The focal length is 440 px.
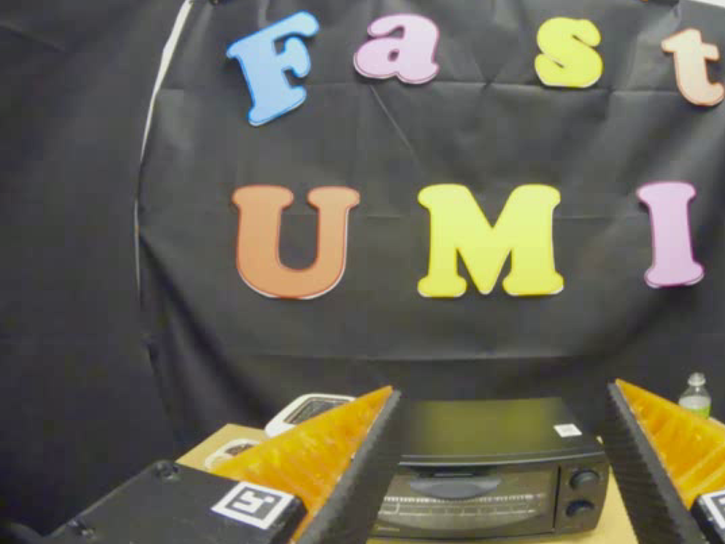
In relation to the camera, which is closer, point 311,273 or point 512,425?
point 512,425

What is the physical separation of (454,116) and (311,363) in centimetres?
77.4

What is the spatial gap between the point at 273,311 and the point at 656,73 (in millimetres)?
1280

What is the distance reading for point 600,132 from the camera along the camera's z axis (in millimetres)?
969

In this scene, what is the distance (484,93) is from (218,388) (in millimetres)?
1096

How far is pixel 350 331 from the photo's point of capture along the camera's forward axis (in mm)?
1009

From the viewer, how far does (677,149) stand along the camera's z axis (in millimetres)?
905

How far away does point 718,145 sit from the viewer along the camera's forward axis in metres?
0.857

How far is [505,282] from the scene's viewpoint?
0.973 metres

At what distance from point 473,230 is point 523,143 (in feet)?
0.948

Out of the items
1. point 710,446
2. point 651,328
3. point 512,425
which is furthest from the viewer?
point 651,328

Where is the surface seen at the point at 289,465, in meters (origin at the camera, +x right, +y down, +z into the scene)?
(-0.023, 0.056, 0.104)

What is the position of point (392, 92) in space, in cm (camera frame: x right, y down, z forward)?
(5.3, -53.3, 107.5)

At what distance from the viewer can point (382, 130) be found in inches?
42.14

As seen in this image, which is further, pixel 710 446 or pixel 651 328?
pixel 651 328

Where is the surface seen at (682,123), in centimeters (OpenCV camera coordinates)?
(84.6, -46.8, 90.4)

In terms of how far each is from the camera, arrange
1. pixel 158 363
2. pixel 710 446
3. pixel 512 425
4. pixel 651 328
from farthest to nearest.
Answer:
pixel 158 363 > pixel 651 328 > pixel 512 425 > pixel 710 446

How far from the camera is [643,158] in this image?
3.050ft

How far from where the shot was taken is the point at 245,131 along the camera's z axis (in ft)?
3.649

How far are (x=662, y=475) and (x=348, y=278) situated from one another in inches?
37.87

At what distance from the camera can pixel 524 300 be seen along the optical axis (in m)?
0.957

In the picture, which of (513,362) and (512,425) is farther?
(513,362)

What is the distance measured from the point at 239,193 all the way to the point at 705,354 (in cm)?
126.2
